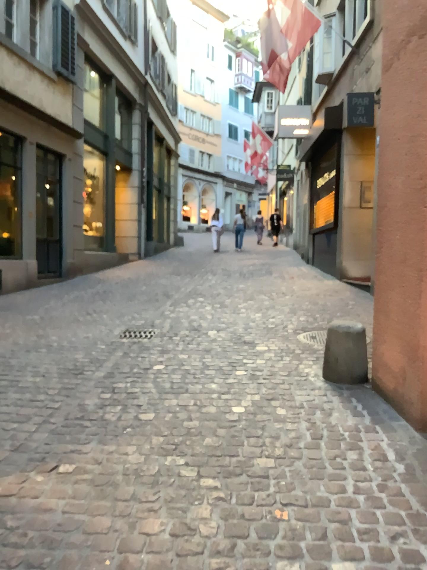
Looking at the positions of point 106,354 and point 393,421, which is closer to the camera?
point 393,421

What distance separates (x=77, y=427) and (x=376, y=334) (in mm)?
1977

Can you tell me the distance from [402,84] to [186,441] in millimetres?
2456

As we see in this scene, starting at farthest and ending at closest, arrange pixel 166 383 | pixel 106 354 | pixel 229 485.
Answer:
pixel 106 354
pixel 166 383
pixel 229 485

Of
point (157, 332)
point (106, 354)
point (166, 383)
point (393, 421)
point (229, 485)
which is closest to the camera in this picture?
point (229, 485)

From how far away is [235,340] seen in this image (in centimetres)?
464

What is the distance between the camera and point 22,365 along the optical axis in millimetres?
3799

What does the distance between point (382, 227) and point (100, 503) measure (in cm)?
229

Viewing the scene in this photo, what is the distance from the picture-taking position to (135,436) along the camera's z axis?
264 centimetres

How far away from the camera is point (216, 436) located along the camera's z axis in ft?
8.65

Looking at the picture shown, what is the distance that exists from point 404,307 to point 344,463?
106cm

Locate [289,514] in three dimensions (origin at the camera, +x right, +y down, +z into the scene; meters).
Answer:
(0.31, 0.96, 1.95)

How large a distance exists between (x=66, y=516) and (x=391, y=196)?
8.22 ft

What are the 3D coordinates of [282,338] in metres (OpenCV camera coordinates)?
(0.69, 0.59, 4.75)

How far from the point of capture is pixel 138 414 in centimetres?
294

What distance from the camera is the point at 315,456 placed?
2418mm

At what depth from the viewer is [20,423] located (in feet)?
9.22

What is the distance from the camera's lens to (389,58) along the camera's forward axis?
121 inches

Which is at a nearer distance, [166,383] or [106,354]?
[166,383]

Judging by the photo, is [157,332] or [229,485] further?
[157,332]

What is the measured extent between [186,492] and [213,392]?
1.20 meters

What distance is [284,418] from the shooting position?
112 inches

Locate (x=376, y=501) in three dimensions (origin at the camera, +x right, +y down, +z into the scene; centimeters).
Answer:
(70, 95, 205)
